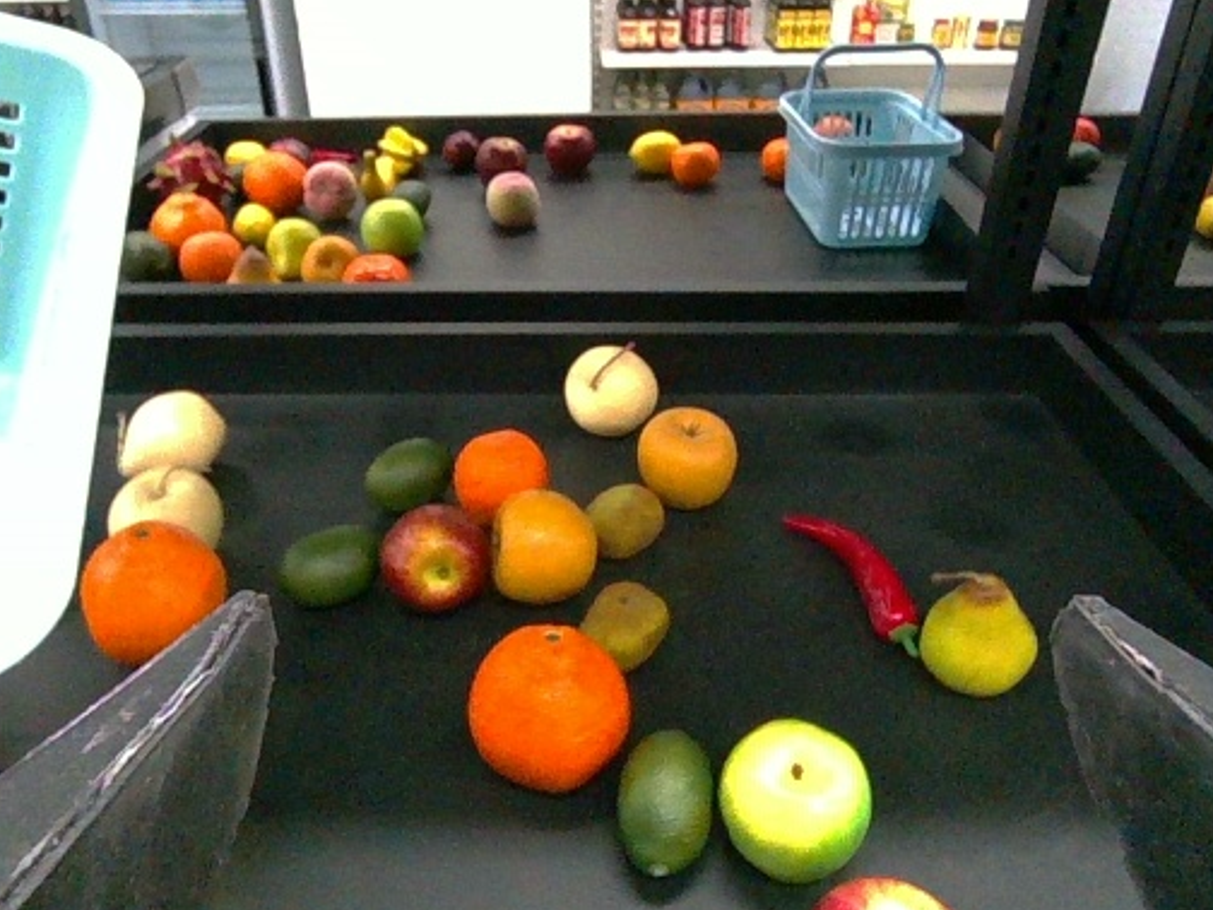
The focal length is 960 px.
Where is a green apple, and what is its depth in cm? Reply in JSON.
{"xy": [795, 798], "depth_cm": 53.3}
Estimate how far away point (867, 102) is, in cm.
156.7
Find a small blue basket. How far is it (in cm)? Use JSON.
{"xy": [867, 160], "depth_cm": 131.6}
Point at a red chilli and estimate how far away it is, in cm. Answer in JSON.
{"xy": [855, 569], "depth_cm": 75.5}
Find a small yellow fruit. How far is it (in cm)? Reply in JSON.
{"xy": [653, 150], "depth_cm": 166.6}
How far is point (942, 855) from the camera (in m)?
0.55
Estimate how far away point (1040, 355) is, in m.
0.99
